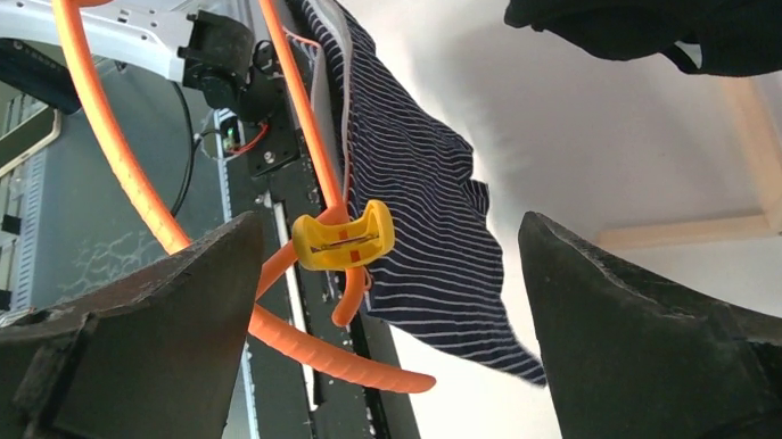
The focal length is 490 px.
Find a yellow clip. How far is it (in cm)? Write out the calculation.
Position in the image: (334, 246)
Opposite edges: (295, 249), (393, 227)
Size in the image = √((393 − 295)² + (249 − 227)²) = 100 px
Physical size ≈ 3.0 cm
Depth = focal length × physical size ÷ size in the image = 490 × 3.0 ÷ 100 = 14.7 cm
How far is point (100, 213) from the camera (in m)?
0.695
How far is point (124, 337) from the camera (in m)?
0.073
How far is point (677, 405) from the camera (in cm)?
6.8
